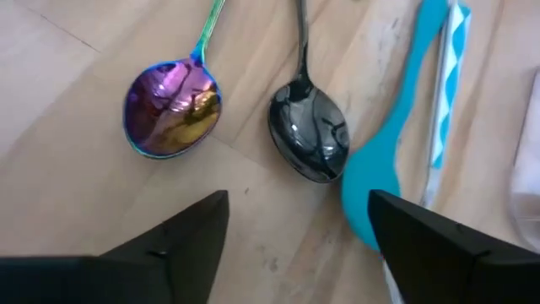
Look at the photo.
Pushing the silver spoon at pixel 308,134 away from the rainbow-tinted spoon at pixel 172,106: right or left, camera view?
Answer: right
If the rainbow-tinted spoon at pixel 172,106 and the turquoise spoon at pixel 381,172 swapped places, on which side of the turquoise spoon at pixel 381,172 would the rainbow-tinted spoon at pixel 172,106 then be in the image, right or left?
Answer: right
